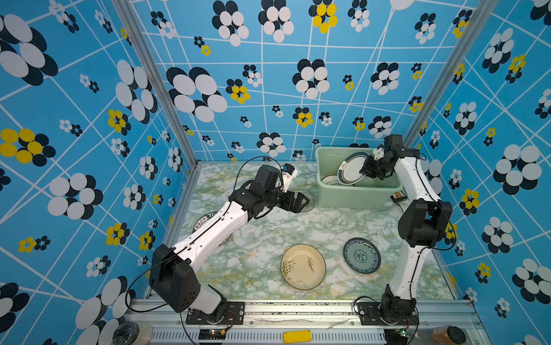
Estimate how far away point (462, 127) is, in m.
0.82
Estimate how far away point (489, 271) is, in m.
0.71
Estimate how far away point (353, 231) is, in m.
0.96
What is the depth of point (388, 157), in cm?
72.3
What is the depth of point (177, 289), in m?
0.41
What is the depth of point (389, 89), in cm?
94.0
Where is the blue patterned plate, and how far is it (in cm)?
(361, 254), 88.5 cm
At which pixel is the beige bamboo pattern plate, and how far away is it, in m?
(303, 266), 0.855 m
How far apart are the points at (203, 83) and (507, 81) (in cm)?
107.4
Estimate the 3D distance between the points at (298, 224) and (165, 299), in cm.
62.8
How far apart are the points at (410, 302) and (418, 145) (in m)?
0.76
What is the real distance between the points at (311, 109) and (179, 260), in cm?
85.5
